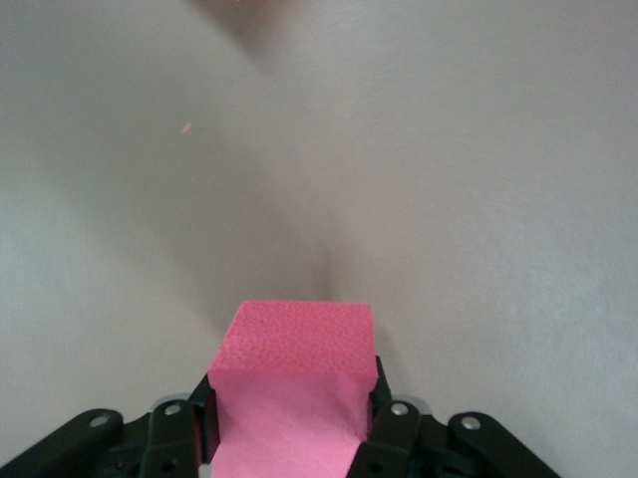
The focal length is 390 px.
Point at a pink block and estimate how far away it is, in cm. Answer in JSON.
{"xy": [293, 368], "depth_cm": 12.2}
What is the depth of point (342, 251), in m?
0.216
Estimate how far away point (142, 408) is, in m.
0.256
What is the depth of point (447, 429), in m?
0.113
